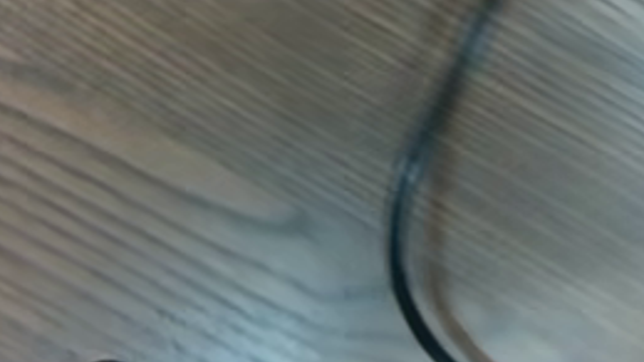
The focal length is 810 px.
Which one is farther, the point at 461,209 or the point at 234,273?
the point at 234,273

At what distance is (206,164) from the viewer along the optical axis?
257mm

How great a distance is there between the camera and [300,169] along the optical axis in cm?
25.0

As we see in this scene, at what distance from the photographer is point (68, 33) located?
10.13 inches

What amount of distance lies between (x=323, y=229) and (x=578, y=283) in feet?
0.261

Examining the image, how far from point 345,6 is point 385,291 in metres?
0.088

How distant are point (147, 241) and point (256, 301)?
38 millimetres

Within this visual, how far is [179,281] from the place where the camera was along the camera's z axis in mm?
270

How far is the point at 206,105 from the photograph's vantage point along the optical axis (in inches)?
9.93

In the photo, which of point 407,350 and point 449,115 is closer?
point 449,115

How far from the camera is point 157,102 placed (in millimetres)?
256

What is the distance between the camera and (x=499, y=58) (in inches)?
8.91

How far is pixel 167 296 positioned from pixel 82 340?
0.108 feet

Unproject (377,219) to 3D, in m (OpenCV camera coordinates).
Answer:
(0.018, 0.012, 0.248)

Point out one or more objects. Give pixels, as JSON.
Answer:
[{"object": "blurred strand", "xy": [424, 147]}]

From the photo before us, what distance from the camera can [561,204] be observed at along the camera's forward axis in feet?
0.764

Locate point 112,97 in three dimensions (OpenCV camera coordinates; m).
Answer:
(-0.061, -0.025, 0.259)

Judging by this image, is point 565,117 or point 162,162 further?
point 162,162
